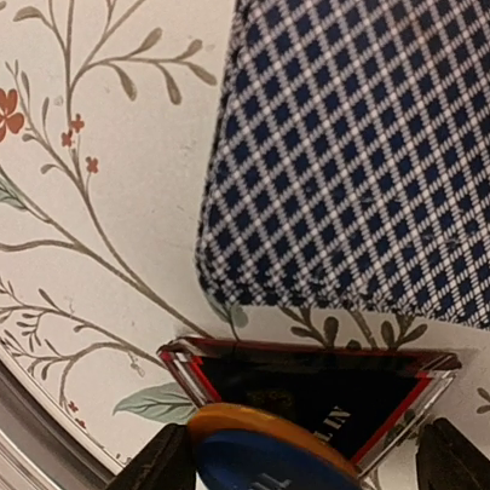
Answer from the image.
- the blue marker disc @ (265, 479) distance from fingertips: 1.5 cm
